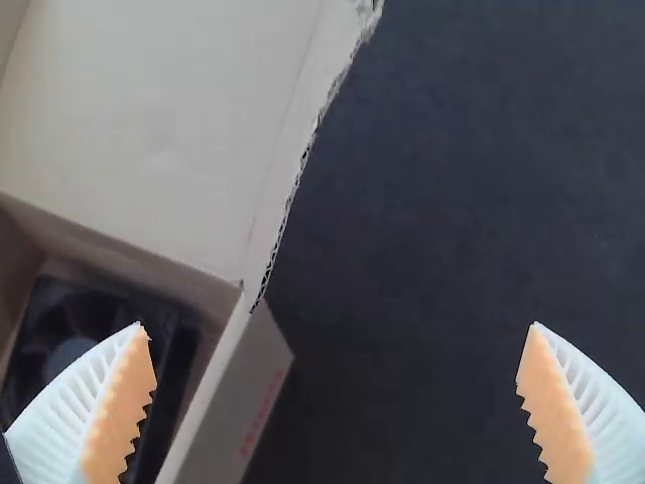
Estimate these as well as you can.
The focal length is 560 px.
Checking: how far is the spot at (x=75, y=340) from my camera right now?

0.251 m.

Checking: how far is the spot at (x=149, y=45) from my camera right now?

0.200 m.

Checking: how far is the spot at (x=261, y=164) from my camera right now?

0.190 m.

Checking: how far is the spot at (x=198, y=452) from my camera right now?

0.176 m.

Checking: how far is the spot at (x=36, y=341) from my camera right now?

0.253 m.

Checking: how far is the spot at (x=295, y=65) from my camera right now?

0.189 m.

